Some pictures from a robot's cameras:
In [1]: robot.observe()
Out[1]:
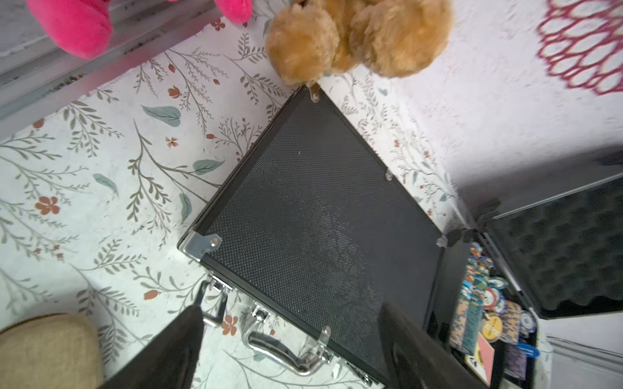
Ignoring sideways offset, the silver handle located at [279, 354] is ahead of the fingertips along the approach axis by 7.3 cm.
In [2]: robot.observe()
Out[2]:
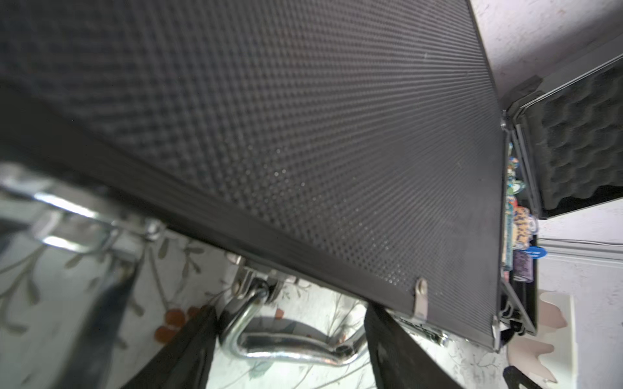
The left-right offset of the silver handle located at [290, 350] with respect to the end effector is 0.3 cm left.
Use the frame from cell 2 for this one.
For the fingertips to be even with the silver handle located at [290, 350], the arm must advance 0.5 cm.
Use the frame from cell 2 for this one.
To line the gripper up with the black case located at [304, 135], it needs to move 0.2 cm right.
